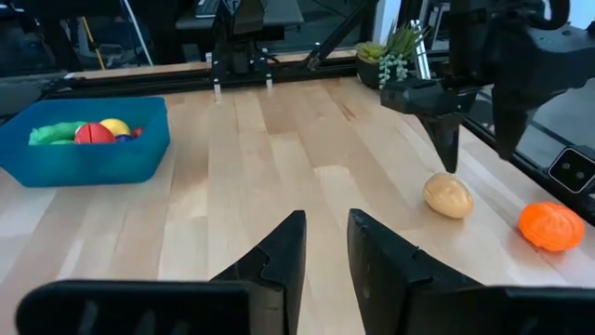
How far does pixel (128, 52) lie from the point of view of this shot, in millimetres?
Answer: 2266 millimetres
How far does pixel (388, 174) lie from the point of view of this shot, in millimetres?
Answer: 405 millimetres
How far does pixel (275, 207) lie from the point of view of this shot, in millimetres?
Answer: 357 millimetres
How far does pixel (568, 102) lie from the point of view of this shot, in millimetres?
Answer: 2421 millimetres
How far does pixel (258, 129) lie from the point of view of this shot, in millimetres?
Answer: 494 millimetres
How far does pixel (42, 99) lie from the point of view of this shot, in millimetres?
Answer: 542 millimetres
